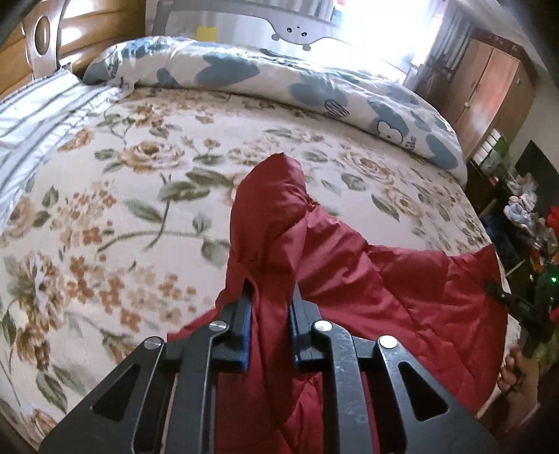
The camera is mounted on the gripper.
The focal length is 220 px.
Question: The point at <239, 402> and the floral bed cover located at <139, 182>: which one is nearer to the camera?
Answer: the point at <239, 402>

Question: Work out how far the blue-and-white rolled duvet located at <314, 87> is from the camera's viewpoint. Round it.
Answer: approximately 65 cm

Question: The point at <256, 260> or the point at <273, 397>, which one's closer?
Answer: the point at <273, 397>

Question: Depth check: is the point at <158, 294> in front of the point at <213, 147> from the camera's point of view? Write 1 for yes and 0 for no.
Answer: 1

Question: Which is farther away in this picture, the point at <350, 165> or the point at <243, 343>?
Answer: the point at <350, 165>

